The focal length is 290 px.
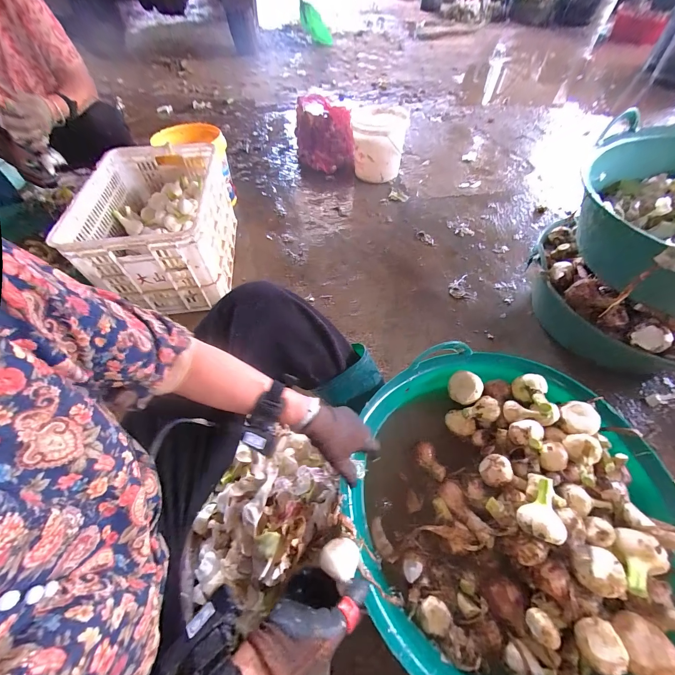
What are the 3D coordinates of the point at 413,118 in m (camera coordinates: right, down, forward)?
(0.566, -1.645, 2.182)

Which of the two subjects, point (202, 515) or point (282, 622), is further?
point (202, 515)

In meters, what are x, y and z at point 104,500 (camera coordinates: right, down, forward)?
(-0.173, 0.120, 0.217)

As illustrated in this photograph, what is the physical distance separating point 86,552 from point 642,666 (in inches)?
24.83

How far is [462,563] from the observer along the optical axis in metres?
0.479

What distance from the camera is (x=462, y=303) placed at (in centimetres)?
96.7

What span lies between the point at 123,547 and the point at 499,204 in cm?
157.9

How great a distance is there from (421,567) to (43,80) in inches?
62.05

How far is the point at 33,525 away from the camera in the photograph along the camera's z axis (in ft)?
0.524

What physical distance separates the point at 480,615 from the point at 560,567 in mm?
137

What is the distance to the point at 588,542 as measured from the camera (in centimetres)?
44.1

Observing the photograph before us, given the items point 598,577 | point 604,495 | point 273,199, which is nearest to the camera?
point 598,577

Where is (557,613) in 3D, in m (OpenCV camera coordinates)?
(0.311, 0.389, 0.415)

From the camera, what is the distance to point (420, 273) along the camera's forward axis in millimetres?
1040

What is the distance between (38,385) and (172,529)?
293 mm

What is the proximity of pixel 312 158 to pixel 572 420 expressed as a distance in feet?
4.891

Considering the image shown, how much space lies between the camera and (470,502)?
1.731 ft

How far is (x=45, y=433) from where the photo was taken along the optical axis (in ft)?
0.590

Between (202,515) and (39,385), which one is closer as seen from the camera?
(39,385)

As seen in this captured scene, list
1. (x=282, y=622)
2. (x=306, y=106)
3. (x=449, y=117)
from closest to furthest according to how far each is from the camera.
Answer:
(x=282, y=622) < (x=306, y=106) < (x=449, y=117)

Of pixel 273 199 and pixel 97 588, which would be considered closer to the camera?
pixel 97 588

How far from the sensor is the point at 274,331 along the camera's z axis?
485 millimetres

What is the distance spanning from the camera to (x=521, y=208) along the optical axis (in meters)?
1.286
